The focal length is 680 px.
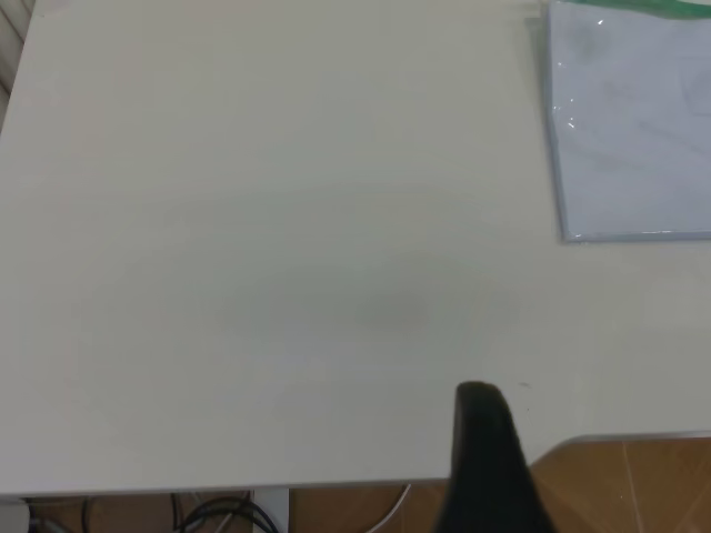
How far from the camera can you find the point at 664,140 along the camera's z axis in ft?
1.817

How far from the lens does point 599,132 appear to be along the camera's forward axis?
0.560 m

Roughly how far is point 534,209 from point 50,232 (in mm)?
381

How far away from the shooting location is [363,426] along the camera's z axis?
0.466m

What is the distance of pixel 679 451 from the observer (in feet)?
4.212

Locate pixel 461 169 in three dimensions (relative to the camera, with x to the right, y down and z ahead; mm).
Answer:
(80, -86, 554)

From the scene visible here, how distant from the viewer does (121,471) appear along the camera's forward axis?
1.502ft

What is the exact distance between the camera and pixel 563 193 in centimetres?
53.9

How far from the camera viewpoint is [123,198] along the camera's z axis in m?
0.551

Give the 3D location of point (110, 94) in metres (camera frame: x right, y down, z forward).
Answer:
(-0.220, -0.157, 0.598)

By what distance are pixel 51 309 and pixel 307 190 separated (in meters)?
0.212

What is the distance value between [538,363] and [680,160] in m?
0.211

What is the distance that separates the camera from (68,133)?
1.906ft

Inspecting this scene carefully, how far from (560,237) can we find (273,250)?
0.725 ft

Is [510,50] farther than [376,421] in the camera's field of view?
Yes

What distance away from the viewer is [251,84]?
1.961ft

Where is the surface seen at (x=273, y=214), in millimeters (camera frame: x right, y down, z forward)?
(-71, -48, 541)

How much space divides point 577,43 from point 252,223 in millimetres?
322

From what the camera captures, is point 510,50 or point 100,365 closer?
point 100,365

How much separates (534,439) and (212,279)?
0.260 m

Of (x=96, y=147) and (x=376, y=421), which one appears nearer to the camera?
(x=376, y=421)
